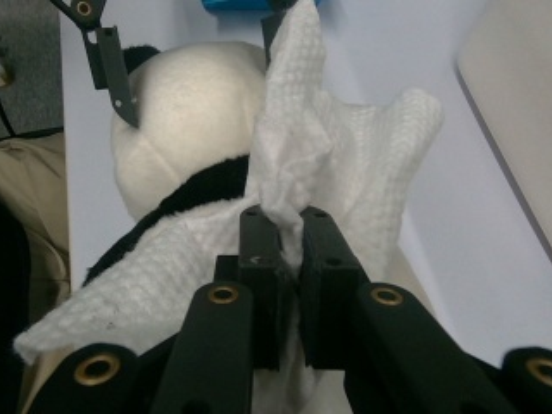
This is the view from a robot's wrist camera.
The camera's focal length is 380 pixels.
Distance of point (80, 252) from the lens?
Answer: roughly 24.5 cm
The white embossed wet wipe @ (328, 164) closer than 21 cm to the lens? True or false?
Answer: true
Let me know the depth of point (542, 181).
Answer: roughly 26.4 cm
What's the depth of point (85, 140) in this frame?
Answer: roughly 28.1 cm
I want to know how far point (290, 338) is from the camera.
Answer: roughly 8.9 cm
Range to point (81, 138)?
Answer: roughly 28.1 cm
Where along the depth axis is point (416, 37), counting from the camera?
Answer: roughly 35.1 cm
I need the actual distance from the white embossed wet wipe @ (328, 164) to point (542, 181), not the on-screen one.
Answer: roughly 21.0 cm
